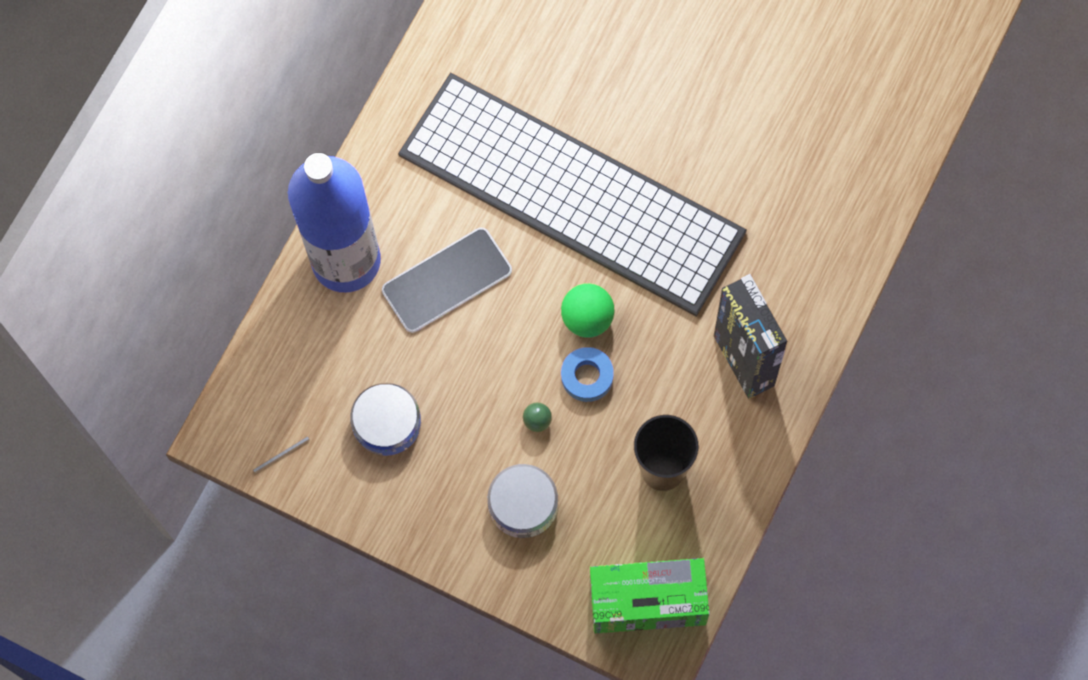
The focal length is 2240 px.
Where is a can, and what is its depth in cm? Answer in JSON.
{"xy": [523, 501], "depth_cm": 268.6}
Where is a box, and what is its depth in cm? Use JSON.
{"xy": [749, 337], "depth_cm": 258.7}
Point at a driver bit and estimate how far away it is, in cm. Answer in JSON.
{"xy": [281, 455], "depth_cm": 273.9}
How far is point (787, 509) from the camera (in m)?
3.406
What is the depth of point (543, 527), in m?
2.685
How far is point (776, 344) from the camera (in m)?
2.583
